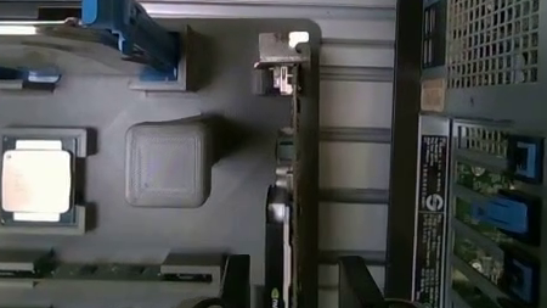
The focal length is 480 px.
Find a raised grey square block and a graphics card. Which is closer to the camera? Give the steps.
Raised grey square block: pixel (167, 163), depth ~ 16.2 cm
Graphics card: pixel (288, 207), depth ~ 22.6 cm
Depths: 16.2 < 22.6
Closer to the camera: raised grey square block
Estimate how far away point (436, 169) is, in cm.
28.5
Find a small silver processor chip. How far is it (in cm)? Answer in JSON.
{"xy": [37, 183], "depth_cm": 28.5}
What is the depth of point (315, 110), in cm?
30.4
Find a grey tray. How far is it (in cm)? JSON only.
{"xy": [233, 49], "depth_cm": 30.4}
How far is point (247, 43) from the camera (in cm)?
30.4
